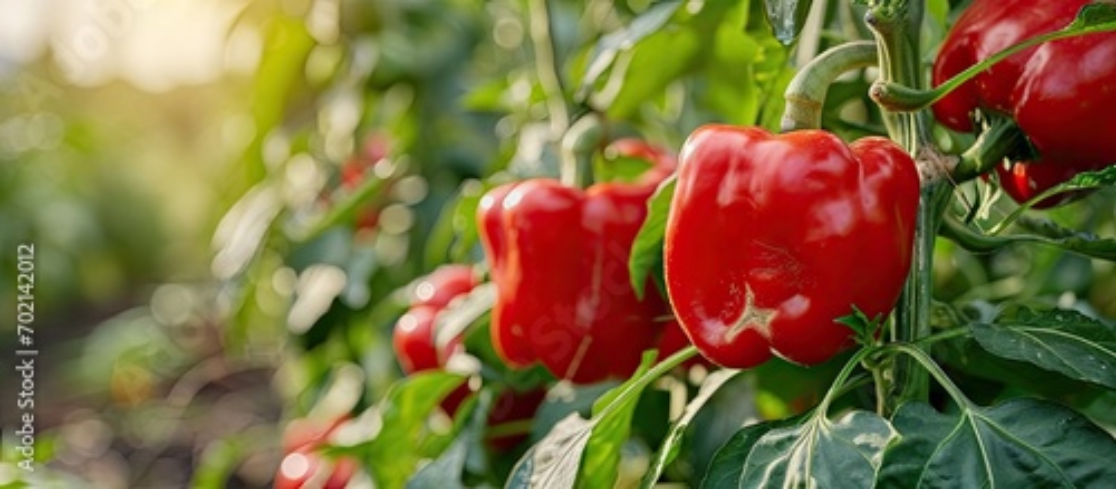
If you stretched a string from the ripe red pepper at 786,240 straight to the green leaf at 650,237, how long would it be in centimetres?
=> 10 centimeters
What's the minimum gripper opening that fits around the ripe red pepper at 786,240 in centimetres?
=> 8 centimeters
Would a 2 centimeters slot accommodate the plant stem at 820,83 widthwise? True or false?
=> true
